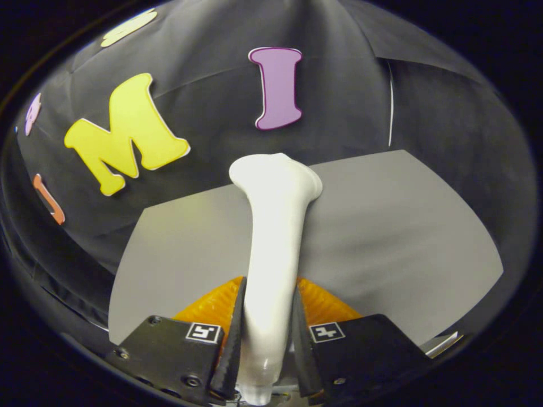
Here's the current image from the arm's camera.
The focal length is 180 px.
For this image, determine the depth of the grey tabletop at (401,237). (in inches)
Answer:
Roughly 6.1 inches
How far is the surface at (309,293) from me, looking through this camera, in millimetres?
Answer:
Roughly 112 millimetres
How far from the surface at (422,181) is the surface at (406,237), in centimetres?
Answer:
Roughly 13.7 centimetres
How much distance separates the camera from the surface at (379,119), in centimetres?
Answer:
Roughly 43.5 centimetres
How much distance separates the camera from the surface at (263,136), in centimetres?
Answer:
Roughly 52.2 centimetres
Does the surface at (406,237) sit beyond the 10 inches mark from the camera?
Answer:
Nope
